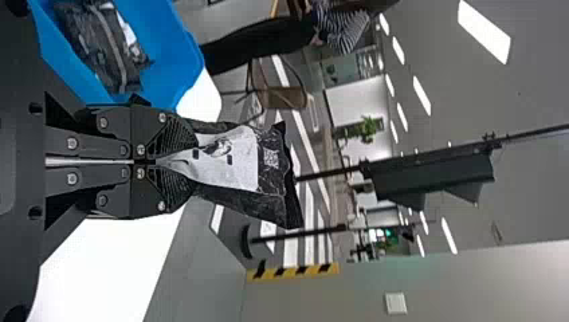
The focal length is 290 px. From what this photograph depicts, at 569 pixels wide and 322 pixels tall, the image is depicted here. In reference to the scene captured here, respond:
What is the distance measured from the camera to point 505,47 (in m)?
2.81

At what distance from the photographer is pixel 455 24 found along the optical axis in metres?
3.87

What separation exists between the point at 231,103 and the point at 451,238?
5.42m

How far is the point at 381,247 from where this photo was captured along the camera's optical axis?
978.3 centimetres

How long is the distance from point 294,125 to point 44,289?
5.29 meters

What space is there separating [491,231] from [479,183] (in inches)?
113.74

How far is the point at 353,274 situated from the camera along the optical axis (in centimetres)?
220.2

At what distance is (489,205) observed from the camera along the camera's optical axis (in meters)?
3.93

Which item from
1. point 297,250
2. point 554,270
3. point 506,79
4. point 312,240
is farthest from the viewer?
point 312,240

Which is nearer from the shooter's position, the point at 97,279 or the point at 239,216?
the point at 97,279

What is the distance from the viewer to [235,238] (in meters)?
2.45

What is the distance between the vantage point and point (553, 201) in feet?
8.54

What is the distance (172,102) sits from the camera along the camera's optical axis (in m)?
0.53

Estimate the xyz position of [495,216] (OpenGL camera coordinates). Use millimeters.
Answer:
(2709, -748, -3785)

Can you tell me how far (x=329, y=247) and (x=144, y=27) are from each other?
6411mm

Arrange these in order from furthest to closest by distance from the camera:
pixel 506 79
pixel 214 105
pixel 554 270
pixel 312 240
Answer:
pixel 312 240, pixel 506 79, pixel 554 270, pixel 214 105

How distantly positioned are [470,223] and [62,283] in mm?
5476

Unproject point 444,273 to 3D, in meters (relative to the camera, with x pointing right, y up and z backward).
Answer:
(1.082, -0.789, -2.010)

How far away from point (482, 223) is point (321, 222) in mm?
2909

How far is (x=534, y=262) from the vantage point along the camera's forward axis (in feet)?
6.18

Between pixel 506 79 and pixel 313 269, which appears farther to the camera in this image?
pixel 506 79

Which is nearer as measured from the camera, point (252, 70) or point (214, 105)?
point (214, 105)

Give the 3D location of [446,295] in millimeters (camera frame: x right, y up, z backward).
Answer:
(1037, -900, -1907)
